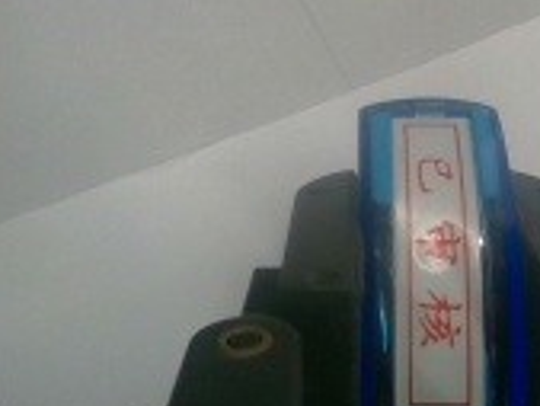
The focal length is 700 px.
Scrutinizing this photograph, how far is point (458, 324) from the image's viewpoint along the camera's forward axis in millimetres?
71

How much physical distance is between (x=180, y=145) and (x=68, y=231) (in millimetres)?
29

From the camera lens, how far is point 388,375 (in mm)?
71

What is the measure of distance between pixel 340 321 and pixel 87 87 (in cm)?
11.4

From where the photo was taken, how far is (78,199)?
0.150 m

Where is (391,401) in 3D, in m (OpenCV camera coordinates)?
(0.013, 0.020, 0.071)

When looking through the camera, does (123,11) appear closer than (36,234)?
No

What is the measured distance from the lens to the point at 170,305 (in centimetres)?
13.8

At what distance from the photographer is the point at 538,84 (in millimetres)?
147

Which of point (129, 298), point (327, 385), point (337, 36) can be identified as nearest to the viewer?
point (327, 385)

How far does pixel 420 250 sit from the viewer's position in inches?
2.86

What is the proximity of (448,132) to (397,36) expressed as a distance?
8.5 centimetres

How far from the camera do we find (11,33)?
0.170m

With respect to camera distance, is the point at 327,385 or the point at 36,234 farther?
the point at 36,234

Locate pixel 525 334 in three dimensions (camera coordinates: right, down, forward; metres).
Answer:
(0.027, 0.014, 0.072)

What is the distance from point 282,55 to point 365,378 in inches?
4.01

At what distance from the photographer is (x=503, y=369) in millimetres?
71
